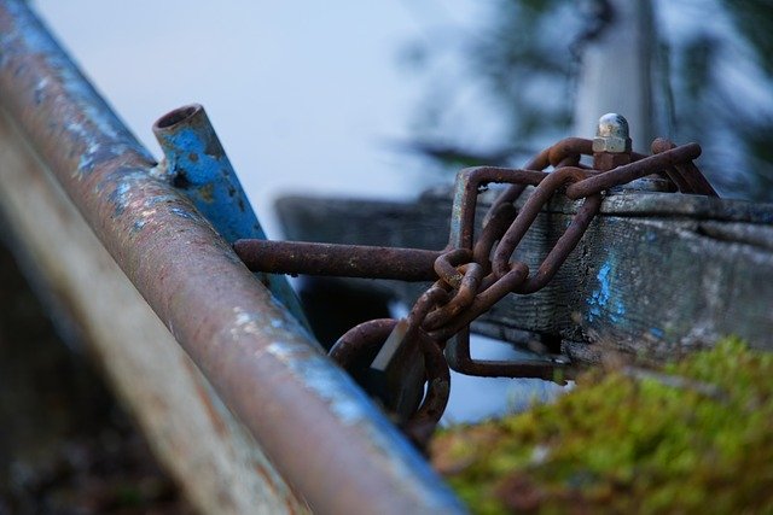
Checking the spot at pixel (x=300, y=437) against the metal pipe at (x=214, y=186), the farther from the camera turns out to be the metal pipe at (x=214, y=186).
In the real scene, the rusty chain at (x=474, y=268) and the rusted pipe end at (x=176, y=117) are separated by 256 millimeters, point to point.
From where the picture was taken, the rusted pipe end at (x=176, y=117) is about 1049 millimeters away.
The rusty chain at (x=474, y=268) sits 895 millimeters from the camera.
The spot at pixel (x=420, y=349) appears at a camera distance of 850 millimeters.
